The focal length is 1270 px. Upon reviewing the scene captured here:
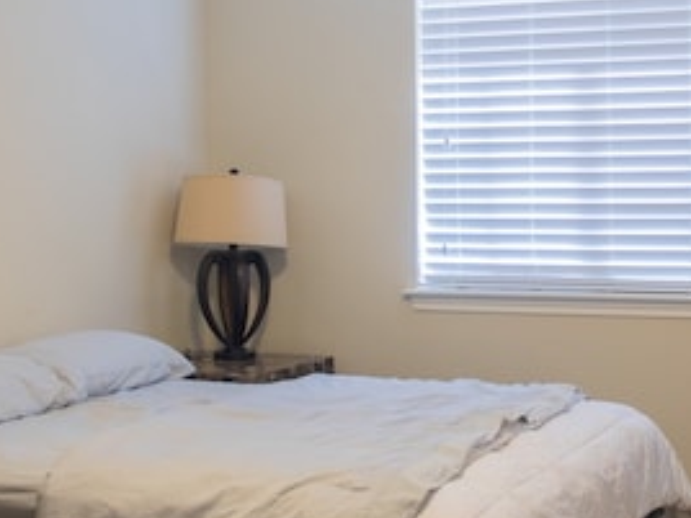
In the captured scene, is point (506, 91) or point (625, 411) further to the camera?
point (506, 91)

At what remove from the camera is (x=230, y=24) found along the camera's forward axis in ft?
17.4

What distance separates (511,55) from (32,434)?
2.37m

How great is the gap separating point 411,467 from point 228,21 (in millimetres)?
2850

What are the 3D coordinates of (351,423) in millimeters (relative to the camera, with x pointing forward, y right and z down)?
(3547, 21, 454)

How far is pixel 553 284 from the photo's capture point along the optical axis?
484 centimetres

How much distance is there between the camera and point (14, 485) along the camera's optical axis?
3.18m

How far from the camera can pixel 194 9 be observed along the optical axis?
5.28 m

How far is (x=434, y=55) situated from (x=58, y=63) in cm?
145

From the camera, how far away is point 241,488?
2.94 metres

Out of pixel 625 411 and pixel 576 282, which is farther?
pixel 576 282

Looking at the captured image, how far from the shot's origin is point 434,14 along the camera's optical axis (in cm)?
498

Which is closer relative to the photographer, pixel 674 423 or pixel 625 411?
pixel 625 411

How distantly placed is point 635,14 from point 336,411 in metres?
1.95

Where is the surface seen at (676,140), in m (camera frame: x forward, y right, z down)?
(4.59, 1.22, -0.44)

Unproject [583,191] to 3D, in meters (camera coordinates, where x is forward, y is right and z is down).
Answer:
(4.77, 0.91, -0.25)

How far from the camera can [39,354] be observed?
13.2 ft

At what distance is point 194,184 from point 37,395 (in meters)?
1.36

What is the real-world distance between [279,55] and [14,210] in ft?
4.55

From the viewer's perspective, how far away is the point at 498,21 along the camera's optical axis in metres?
4.87

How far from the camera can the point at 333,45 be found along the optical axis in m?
5.11
